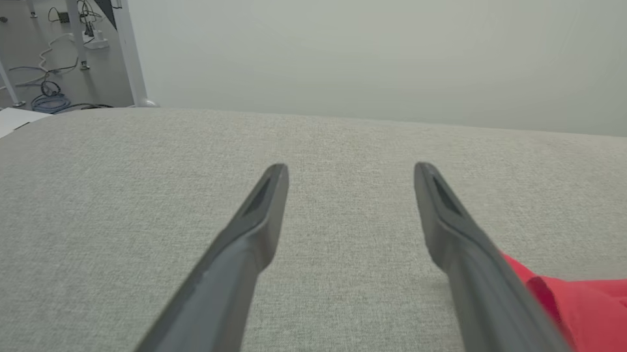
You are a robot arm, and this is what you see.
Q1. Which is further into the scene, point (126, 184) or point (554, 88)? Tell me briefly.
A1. Point (554, 88) sits farther back.

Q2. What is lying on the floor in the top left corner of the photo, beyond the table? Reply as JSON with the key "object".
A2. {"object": "cables"}

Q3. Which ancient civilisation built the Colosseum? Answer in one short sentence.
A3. The ancient Romans built the Colosseum.

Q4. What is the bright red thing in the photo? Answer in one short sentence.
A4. It is a piece of red fabric.

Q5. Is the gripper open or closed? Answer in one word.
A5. Open

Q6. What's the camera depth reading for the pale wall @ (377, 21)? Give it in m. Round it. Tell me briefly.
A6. It's 0.56 m away.

